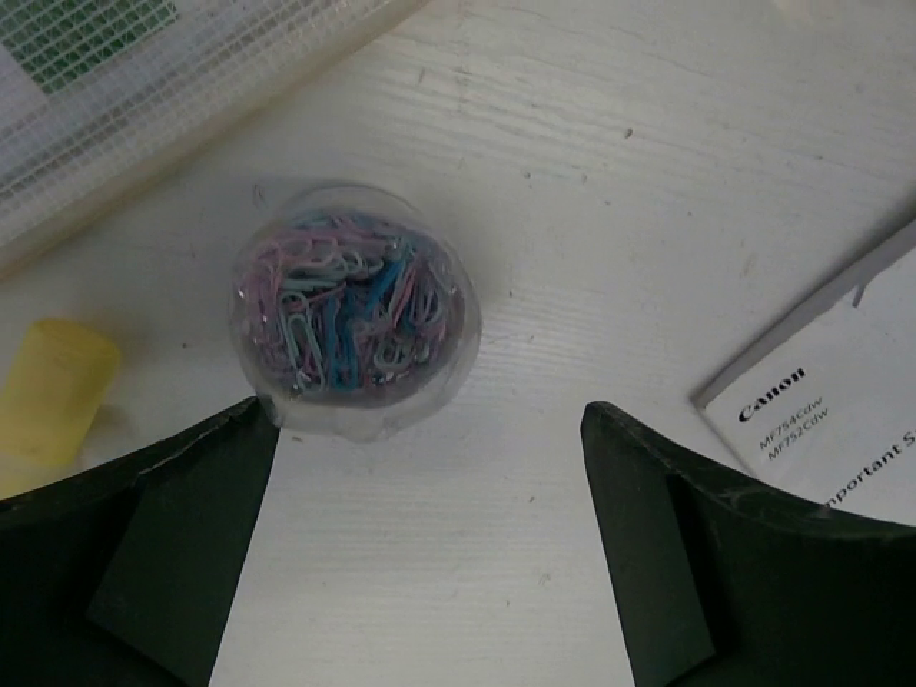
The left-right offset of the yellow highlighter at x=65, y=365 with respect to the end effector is 101 mm left.
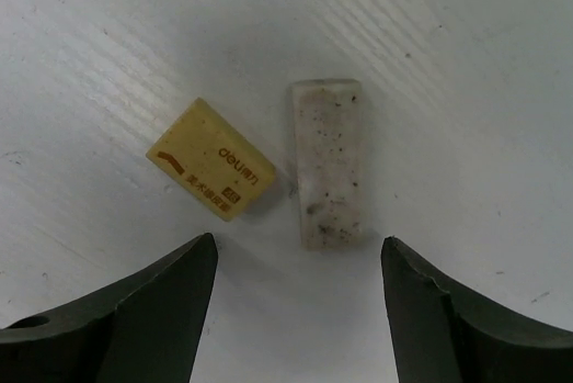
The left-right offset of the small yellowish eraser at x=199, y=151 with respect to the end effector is 27 mm left.
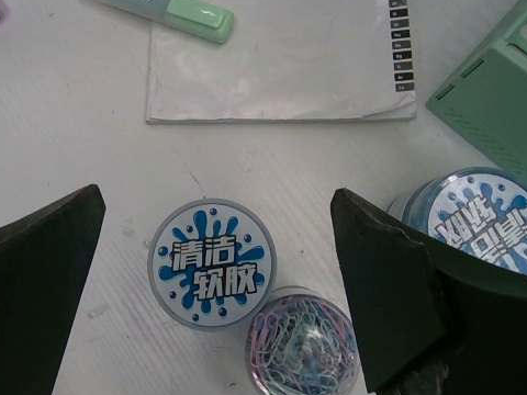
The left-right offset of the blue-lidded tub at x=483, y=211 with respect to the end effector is 129 mm right.
